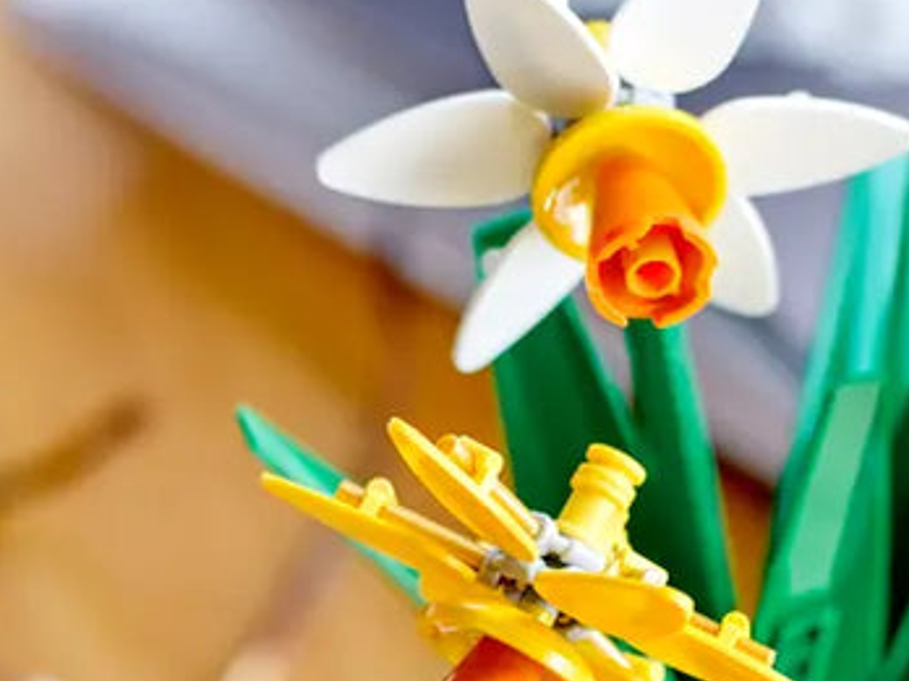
range to the white petal piece located at (442,152): 17 inches
